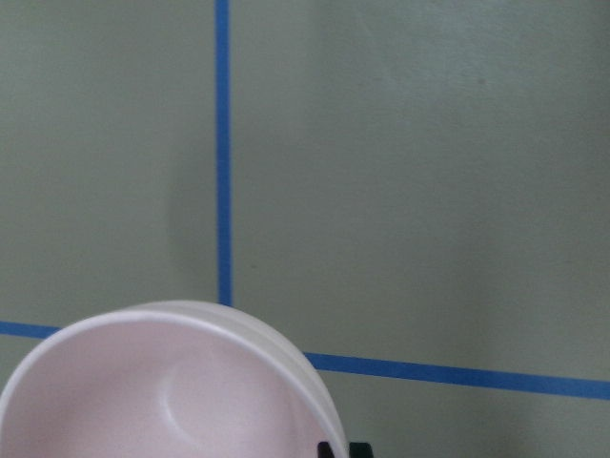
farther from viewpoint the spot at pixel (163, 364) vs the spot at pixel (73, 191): spot at pixel (73, 191)
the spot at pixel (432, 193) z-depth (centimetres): 25.5
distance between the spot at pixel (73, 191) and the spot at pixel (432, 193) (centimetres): 25.1
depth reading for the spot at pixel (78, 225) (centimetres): 32.0
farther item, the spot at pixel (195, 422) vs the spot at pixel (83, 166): spot at pixel (83, 166)
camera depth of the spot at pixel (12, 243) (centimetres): 33.7
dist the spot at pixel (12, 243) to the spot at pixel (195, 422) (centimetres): 23.5
